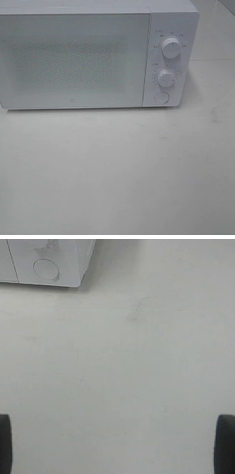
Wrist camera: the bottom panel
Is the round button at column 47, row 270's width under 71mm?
Yep.

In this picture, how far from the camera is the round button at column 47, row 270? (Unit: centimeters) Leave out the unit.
51.1

